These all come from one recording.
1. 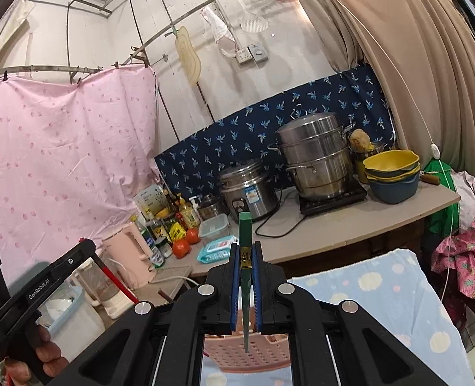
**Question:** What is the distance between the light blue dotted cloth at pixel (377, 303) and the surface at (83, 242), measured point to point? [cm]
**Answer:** They're about 52.8 cm apart.

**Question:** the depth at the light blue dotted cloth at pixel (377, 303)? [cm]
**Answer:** I'd estimate 32.0 cm.

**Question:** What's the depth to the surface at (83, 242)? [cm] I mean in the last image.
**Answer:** Maybe 16.6 cm.

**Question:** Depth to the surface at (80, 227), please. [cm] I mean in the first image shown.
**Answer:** The camera is 69.7 cm from the surface at (80, 227).

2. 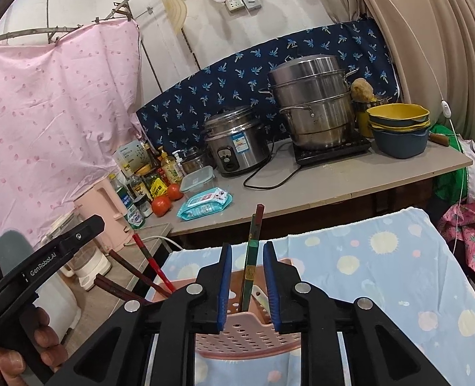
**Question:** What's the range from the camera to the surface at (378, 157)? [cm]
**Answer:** Its depth is about 56.4 cm.

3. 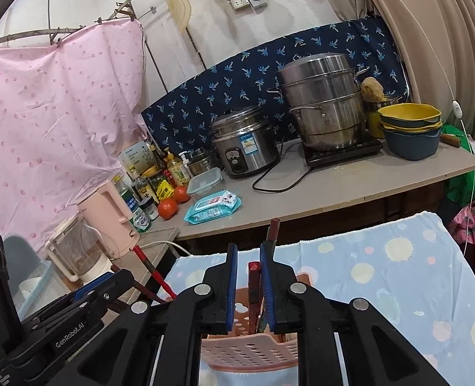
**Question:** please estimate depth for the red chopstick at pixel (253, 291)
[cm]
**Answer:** 12.3 cm, roughly.

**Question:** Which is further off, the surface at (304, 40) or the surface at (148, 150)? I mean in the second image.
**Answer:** The surface at (148, 150) is further.

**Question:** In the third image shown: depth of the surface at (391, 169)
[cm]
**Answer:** Approximately 48.0 cm.

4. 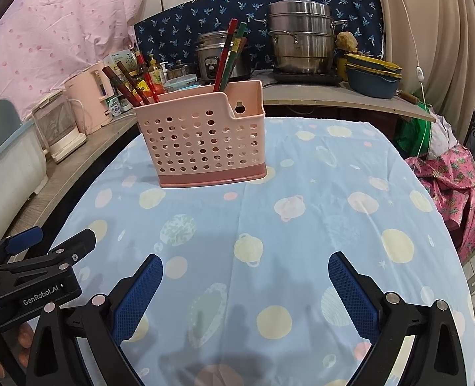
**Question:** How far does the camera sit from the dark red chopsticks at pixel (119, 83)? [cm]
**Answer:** Roughly 22.1 cm.

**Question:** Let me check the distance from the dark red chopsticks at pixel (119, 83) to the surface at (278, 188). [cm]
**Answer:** approx 28.1 cm

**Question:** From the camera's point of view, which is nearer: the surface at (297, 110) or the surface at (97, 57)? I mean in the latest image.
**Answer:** Going with the surface at (297, 110).

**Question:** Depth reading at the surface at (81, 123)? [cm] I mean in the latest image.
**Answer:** About 55.9 cm from the camera.

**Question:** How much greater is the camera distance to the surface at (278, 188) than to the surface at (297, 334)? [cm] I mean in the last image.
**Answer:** Approximately 14.9 cm.

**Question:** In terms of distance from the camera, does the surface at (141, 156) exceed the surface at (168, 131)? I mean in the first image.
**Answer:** no

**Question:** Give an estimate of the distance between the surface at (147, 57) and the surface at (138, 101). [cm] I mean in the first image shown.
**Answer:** 41.3 cm or so.

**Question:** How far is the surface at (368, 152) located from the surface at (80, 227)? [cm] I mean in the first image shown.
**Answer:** About 131.8 cm, straight-line.

